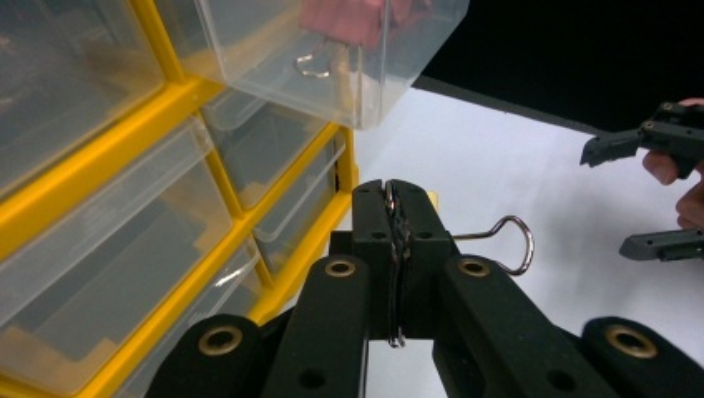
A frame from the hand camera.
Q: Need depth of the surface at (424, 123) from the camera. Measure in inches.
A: approx. 18.5 inches
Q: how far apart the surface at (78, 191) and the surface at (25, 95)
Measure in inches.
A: approx. 1.3 inches
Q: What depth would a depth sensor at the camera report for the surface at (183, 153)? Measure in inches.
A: approx. 6.2 inches
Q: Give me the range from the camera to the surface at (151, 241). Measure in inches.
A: approx. 6.7 inches
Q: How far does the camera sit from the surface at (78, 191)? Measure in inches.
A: approx. 5.0 inches
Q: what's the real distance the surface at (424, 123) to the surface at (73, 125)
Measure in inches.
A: approx. 15.8 inches
